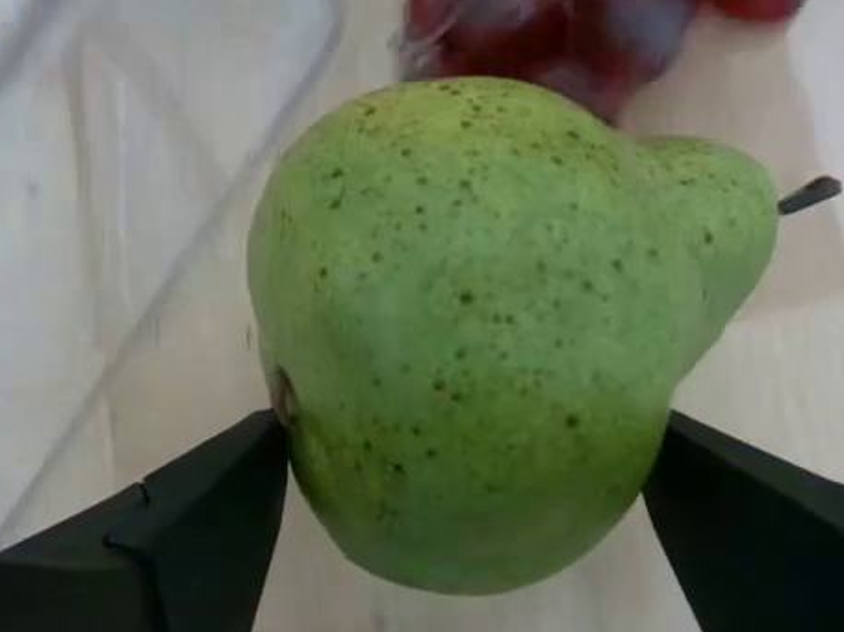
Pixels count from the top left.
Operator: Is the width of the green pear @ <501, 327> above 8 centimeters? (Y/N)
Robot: N
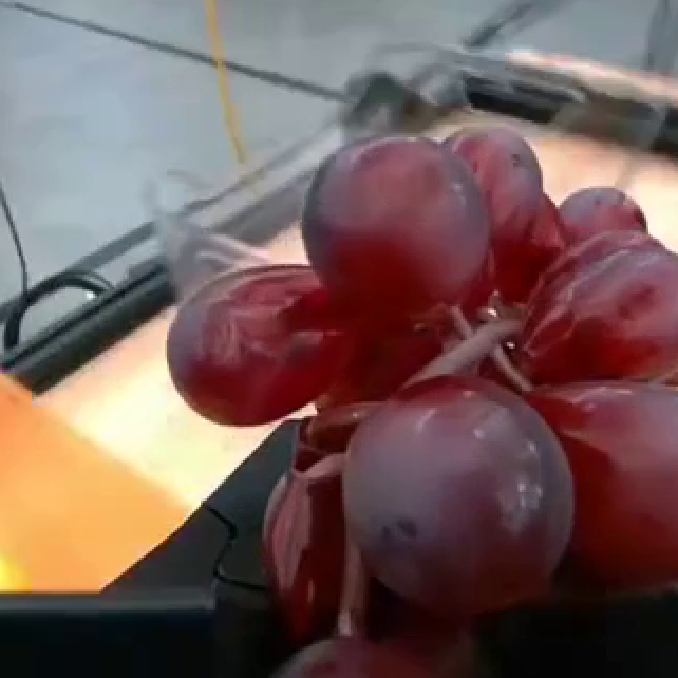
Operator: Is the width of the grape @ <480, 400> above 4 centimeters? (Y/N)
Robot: N
